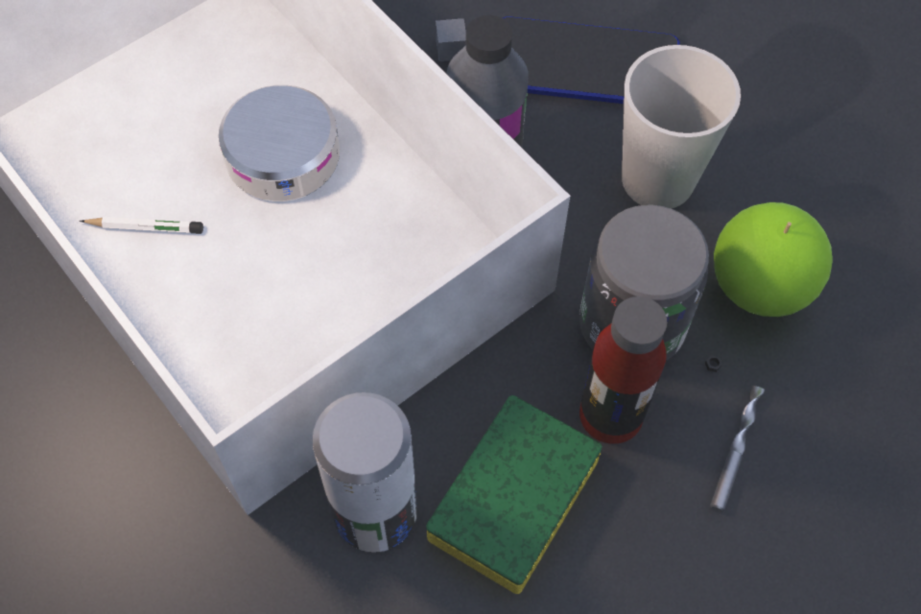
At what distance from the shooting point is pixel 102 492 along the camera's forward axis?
753 millimetres

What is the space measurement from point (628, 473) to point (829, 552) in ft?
0.44

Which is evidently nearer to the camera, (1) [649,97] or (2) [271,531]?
(2) [271,531]

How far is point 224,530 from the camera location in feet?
2.44

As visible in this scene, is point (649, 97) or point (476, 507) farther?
point (649, 97)

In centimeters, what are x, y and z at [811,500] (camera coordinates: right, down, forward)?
(22.5, 12.4, 75.4)

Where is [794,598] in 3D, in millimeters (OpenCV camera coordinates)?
(206, 180, 724)

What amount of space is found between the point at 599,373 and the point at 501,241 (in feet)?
0.32

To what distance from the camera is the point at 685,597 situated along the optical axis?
0.72 meters

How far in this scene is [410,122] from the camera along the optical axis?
2.787ft

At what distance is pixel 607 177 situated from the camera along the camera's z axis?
87.0 centimetres

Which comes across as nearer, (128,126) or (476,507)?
(476,507)

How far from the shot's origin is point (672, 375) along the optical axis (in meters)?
0.80

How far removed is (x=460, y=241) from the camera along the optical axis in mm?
840

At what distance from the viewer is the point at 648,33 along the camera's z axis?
925mm

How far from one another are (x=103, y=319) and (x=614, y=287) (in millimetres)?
343

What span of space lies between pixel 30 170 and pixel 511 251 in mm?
384
